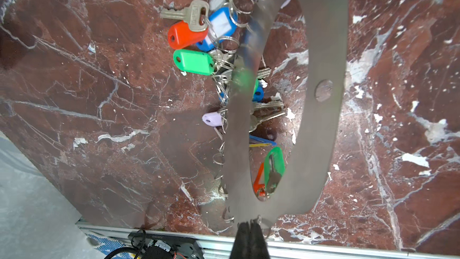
[request] Distance of the red tag located at (184, 34) from the lens?
[reply] 17.3 cm
[request] When you look at this picture and think about how far things are from the camera, which would you say is nearer, the lilac tag located at (213, 119) or the blue tag located at (220, 25)?
[reply] The blue tag
[request] Give me the width of the green tag located at (193, 62), please.
[reply] 2.1 cm
[request] Estimate the real-world distance between the blue tag located at (220, 25) and the green tag located at (193, 62).
[reply] 4.5 cm
